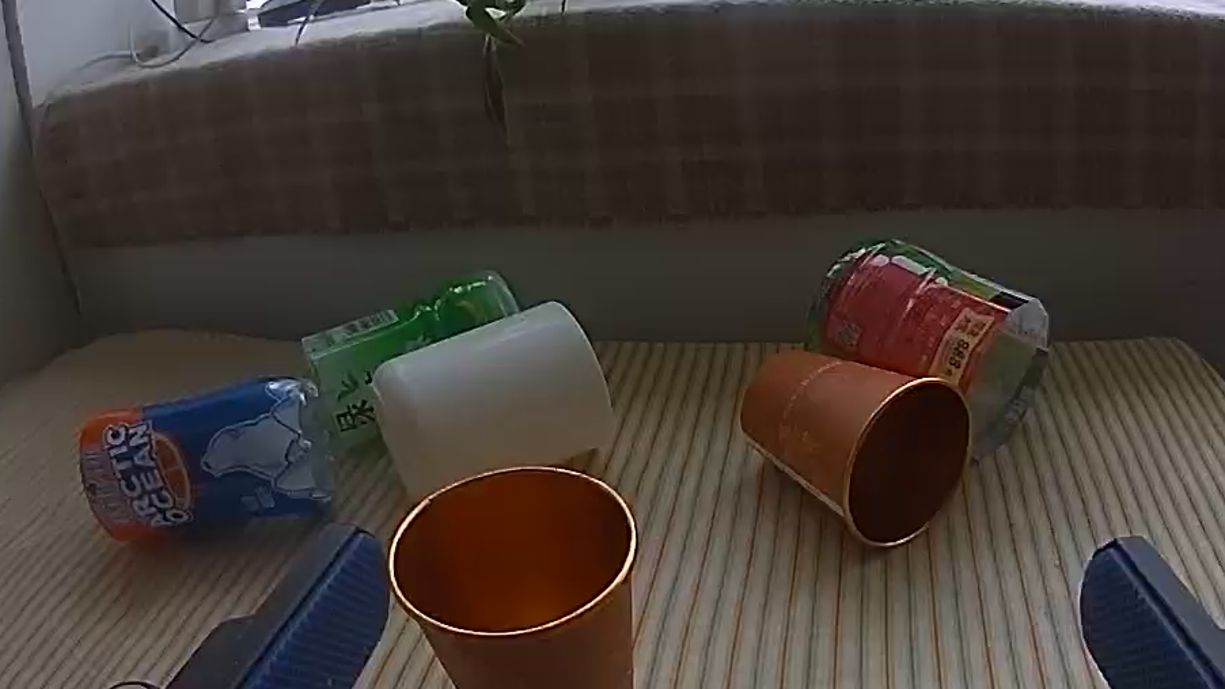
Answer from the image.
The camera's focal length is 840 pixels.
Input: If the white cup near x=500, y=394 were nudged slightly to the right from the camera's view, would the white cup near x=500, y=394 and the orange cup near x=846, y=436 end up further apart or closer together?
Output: Closer together.
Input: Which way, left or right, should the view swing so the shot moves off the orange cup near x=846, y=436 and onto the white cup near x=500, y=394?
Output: Left.
